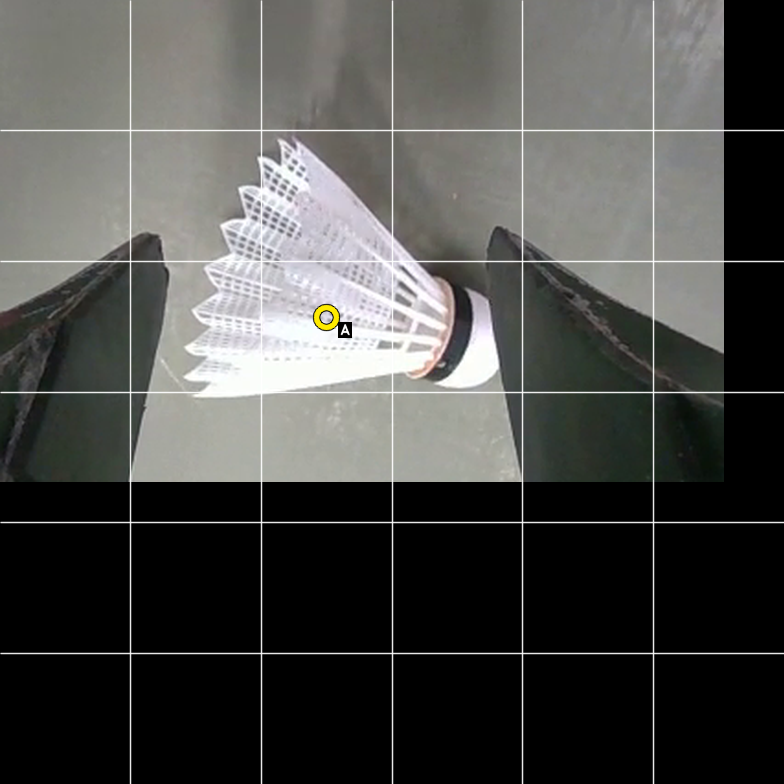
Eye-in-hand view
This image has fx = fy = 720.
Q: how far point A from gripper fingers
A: About 3.8 centimeters.
